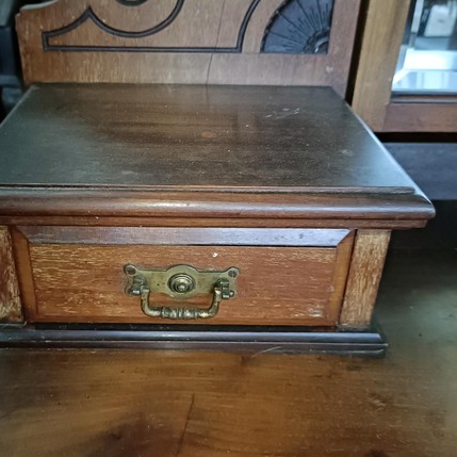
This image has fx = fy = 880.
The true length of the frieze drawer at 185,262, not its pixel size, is 24 cm.
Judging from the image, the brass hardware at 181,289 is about 8 cm long.
